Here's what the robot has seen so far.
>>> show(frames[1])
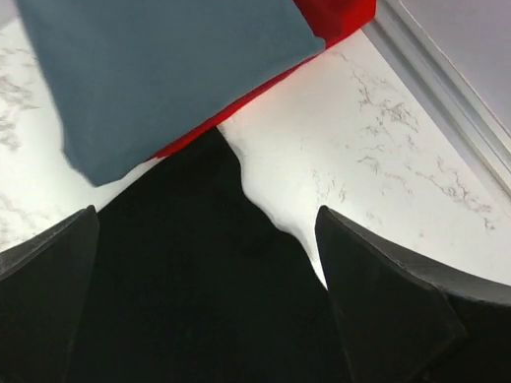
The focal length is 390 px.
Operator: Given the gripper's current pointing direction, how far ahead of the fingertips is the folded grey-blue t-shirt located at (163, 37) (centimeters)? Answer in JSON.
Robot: {"value_cm": 20.1}
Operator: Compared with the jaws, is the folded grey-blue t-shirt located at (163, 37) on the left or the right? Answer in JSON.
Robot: {"value": "left"}
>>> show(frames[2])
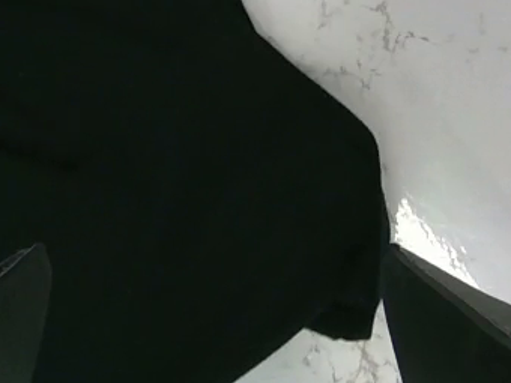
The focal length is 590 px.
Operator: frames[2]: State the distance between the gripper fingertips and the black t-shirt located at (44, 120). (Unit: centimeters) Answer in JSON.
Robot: {"value_cm": 19.0}
